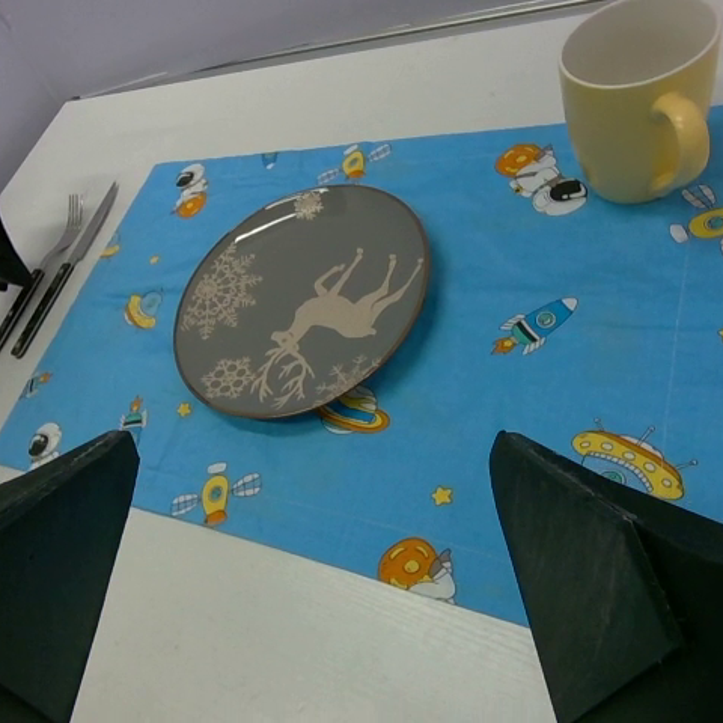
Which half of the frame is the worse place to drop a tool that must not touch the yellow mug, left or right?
right
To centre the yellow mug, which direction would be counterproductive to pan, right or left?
left
